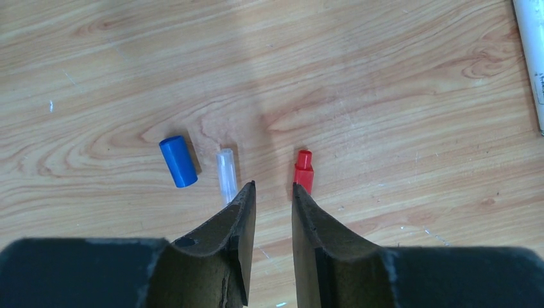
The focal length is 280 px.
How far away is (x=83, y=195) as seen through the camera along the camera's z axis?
19.4cm

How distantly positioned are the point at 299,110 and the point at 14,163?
195 mm

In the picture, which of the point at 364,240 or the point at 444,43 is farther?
the point at 444,43

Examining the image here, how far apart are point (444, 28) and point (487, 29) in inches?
1.01

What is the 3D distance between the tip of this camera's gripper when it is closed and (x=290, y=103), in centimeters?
5.8

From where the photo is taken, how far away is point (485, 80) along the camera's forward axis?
17.1 centimetres

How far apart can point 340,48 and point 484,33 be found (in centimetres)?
8.6

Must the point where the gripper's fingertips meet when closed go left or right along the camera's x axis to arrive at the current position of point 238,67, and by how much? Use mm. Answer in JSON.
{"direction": "left", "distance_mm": 22}

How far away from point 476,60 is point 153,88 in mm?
199

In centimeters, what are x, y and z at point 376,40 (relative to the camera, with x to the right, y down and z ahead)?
(5.9, -6.9, 16.3)

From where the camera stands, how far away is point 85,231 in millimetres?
203

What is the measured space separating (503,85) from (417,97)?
0.054m

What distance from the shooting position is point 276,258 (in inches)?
8.39

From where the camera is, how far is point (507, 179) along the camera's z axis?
194 millimetres

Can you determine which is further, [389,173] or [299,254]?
[389,173]

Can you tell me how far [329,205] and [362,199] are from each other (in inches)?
0.93

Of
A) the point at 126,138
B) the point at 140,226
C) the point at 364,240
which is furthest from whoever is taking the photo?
the point at 140,226

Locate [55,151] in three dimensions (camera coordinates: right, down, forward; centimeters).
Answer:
(-14.8, -0.4, 18.3)

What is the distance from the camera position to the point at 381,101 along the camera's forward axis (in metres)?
0.175

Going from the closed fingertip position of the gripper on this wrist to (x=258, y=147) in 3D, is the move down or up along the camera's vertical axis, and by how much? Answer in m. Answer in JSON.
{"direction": "up", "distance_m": 0.023}

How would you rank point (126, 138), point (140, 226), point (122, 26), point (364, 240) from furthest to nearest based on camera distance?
point (140, 226)
point (126, 138)
point (122, 26)
point (364, 240)

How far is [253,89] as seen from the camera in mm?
172

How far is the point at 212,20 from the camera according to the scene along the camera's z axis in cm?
15.9

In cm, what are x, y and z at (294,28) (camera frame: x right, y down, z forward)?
(1.0, -7.4, 16.0)

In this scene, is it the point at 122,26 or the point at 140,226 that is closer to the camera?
the point at 122,26

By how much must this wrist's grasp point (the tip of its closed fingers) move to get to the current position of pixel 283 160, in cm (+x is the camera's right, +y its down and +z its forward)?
(0.6, -1.5, 3.8)

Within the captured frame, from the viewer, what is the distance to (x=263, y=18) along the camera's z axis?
15.9 cm
